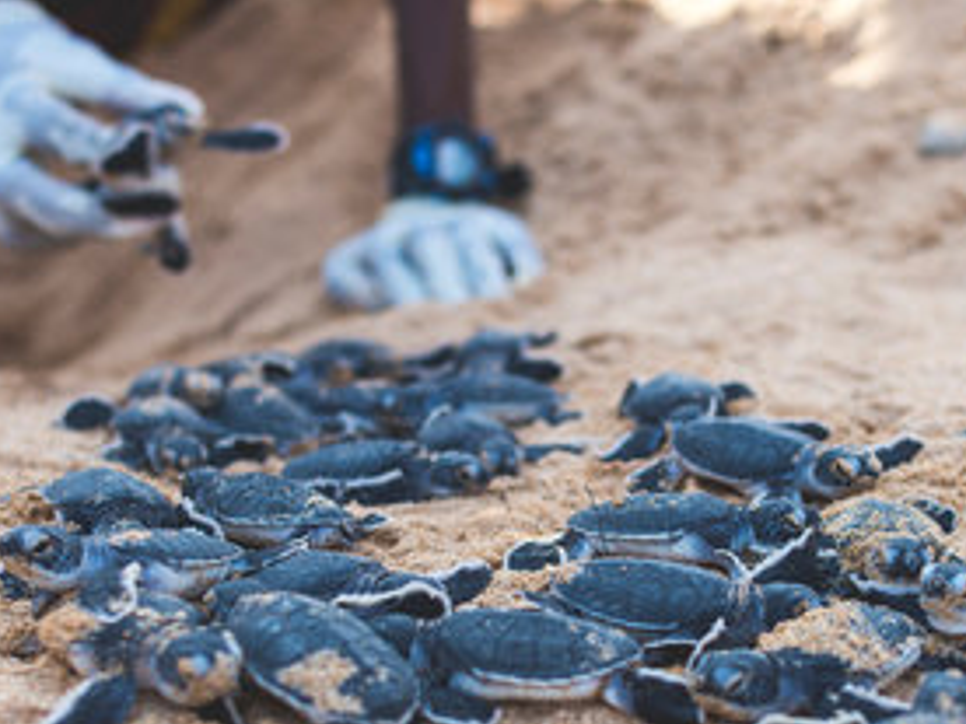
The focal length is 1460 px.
Checking: how far is the white glove at (43, 120) from my camera right now in m?
about 0.582 m
